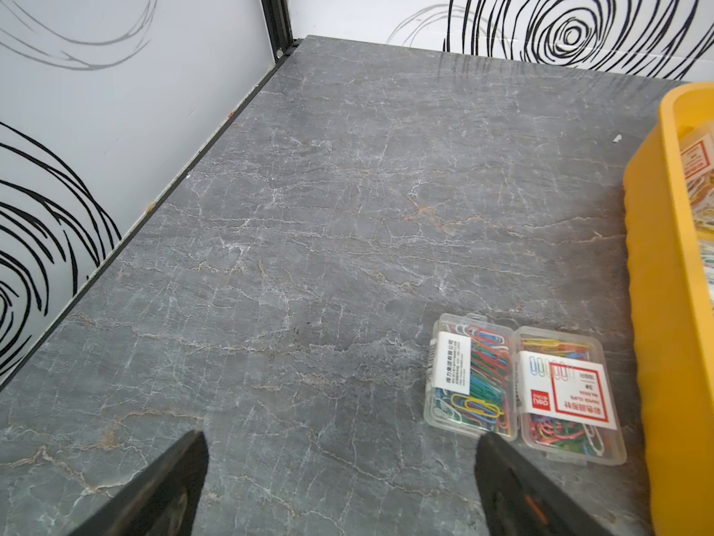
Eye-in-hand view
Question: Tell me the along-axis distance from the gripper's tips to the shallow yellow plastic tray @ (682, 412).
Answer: Still 4.3 cm.

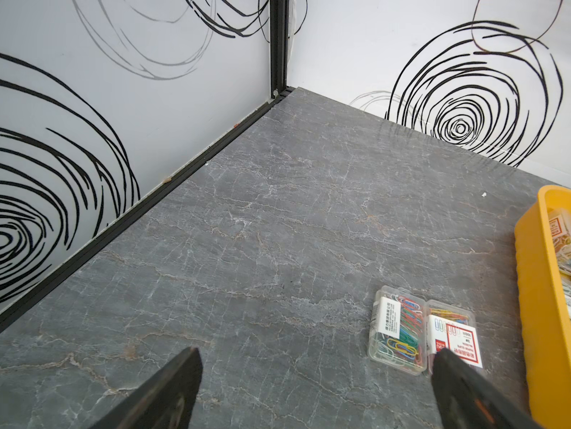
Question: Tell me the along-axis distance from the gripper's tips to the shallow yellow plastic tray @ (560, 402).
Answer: Still 4.6 cm.

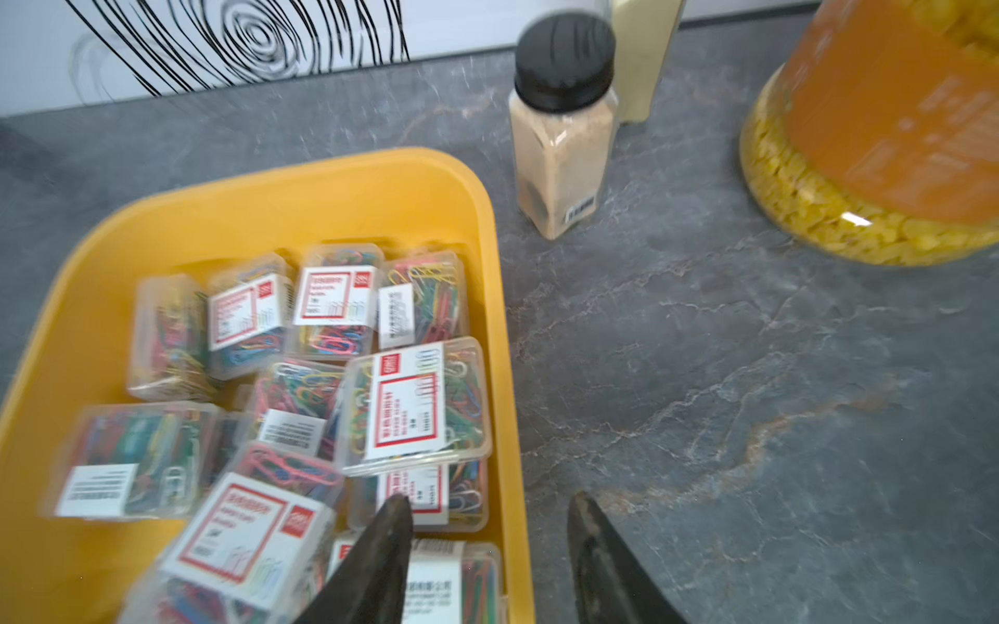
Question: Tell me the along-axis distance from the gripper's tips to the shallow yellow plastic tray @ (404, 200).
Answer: Still 14.9 cm.

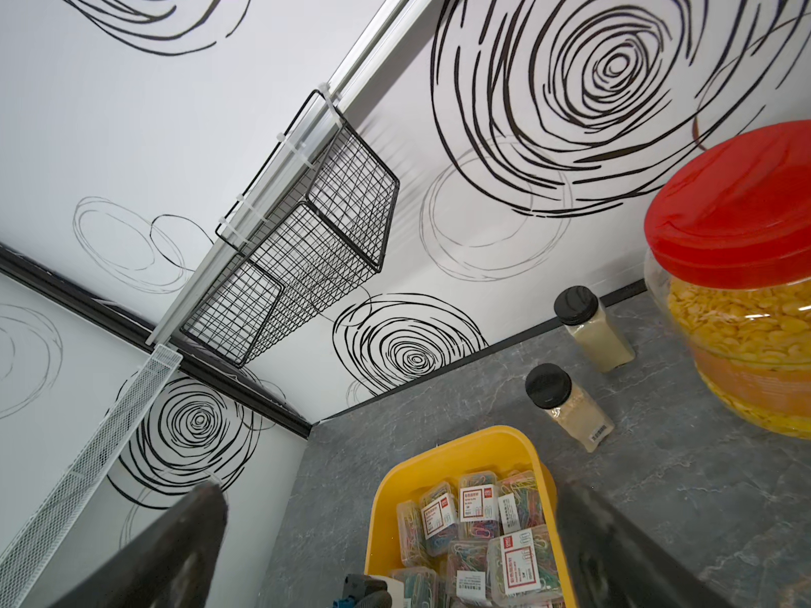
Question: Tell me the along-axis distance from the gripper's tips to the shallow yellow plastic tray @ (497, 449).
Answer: Still 23.3 cm.

